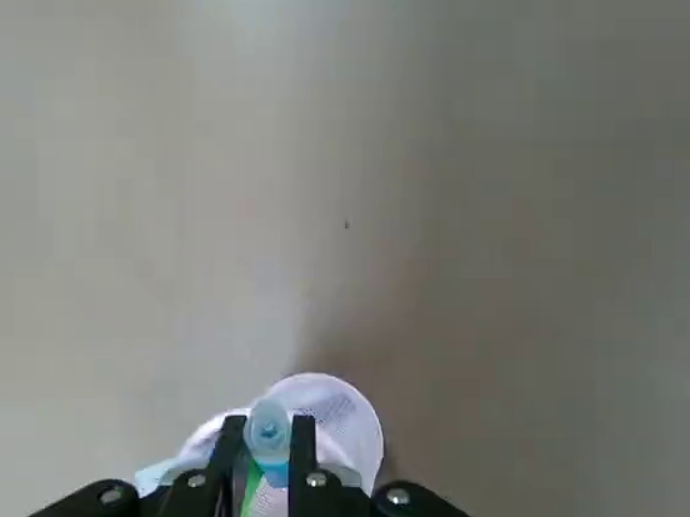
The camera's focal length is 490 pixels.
Operator: What move do the gripper fingers need, in their own frame, to reach the pen near <269, 436> in centimetres? Just the number. Positive means left and down and forward.
Robot: (0.0, -0.6, -0.8)
